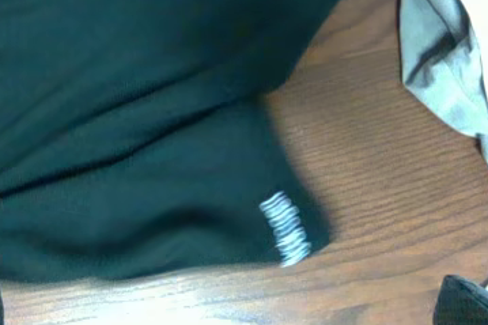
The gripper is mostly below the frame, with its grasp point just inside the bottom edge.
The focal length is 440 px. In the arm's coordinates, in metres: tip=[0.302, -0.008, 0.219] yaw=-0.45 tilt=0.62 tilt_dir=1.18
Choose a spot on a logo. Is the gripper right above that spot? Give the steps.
Logo: at (279, 210)
Going straight down, the gripper lands at: (229, 257)
Offset right in the image ≈ 0.037 m
Offset up in the image ≈ 0.034 m
Image right, in the arm's axes = (cos(yaw), sin(yaw)) = (cos(-0.45), sin(-0.45)) = (0.900, -0.435)
Image up, in the arm's axes = (-sin(yaw), cos(yaw)) = (0.435, 0.900)
Move = offset right × image right + offset up × image up = 0.037 × (0.900, -0.435) + 0.034 × (0.435, 0.900) = (0.048, 0.015) m
New position = tip + move = (0.302, -0.008) + (0.048, 0.015) = (0.350, 0.007) m
Distance to move = √(0.048² + 0.015²) = 0.050 m
Lined up (within 0.02 m)? 0.050 ≥ 0.02, so no
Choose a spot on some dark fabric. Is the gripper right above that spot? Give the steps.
Dark fabric: at (82, 36)
Going straight down, the gripper lands at: (229, 257)
Offset right in the image ≈ -0.118 m
Offset up in the image ≈ 0.169 m
Image right, in the arm's axes = (cos(yaw), sin(yaw)) = (cos(-0.45), sin(-0.45)) = (0.900, -0.435)
Image up, in the arm's axes = (-sin(yaw), cos(yaw)) = (0.435, 0.900)
Move = offset right × image right + offset up × image up = -0.118 × (0.900, -0.435) + 0.169 × (0.435, 0.900) = (-0.033, 0.203) m
New position = tip + move = (0.302, -0.008) + (-0.033, 0.203) = (0.269, 0.195) m
Distance to move = √((-0.033)² + 0.203²) = 0.206 m
Lined up (within 0.02 m)? 0.206 ≥ 0.02, so no
